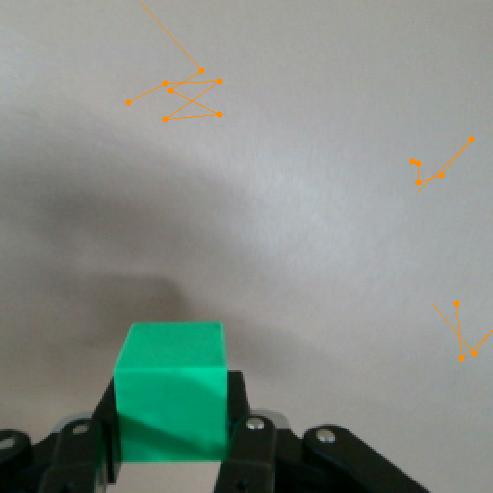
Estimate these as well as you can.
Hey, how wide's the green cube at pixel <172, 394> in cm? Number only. 3.5
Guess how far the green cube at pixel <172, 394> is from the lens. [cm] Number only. 12.0
